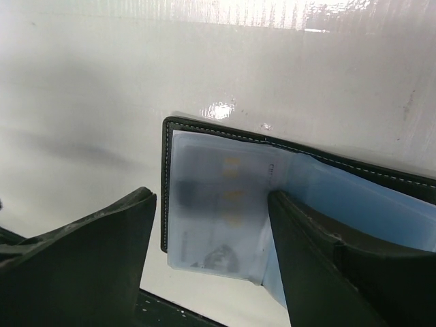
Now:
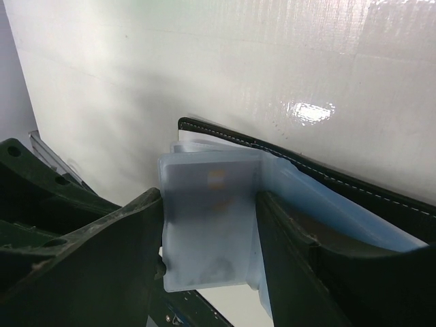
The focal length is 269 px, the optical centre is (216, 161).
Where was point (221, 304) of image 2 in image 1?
[188, 299]
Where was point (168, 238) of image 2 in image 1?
moved
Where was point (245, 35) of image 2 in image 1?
[195, 17]
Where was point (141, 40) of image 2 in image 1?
[58, 28]
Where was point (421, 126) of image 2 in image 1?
[361, 86]
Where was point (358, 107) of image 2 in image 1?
[311, 77]
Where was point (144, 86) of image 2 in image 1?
[68, 81]
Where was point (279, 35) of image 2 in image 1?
[231, 15]
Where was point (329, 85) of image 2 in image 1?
[283, 59]
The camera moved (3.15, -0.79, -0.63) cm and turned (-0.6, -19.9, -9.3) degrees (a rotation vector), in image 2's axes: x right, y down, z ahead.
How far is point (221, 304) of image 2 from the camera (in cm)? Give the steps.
Same point in image 1: (188, 299)
Lens distortion: small
Corrected for the turn = (188, 299) rotated by (0.6, 19.9, 9.3) degrees = (260, 298)
Shift in x = 260 - 221 = 39 px
Pixels from centre = 260 - 216 = 44 px
Depth = (focal length * move right - pixels from centre * move ahead) / shift = (269 * 3.15 - 44 * (-0.63)) / 39 = (847.35 - (-27.72)) / 39 = 875.07 / 39 = 22.4 cm
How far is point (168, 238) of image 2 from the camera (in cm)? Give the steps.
Same point in image 1: it moved, so can't triangulate
Depth by eye: about 15.1 cm
